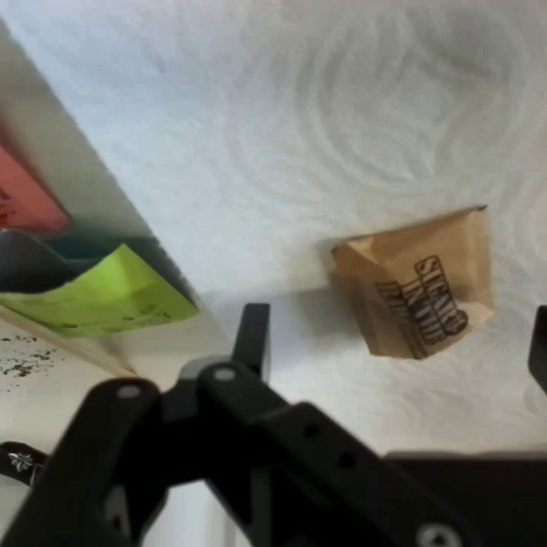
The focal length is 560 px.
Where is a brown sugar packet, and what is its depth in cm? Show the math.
Position in the image: (421, 284)
Endpoints: (350, 307), (490, 272)
Size in pixels = sqrt((490 - 350)^2 + (307 - 272)^2) = 144 px
Actual size ≈ 4.4 cm
Depth = focal length * actual size / size in pixels = 560 * 4.4 / 144 = 17.1 cm
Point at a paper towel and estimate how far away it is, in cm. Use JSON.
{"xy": [398, 114], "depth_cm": 13.7}
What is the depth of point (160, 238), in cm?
15.1
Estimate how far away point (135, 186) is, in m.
0.14
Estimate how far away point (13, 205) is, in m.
0.16
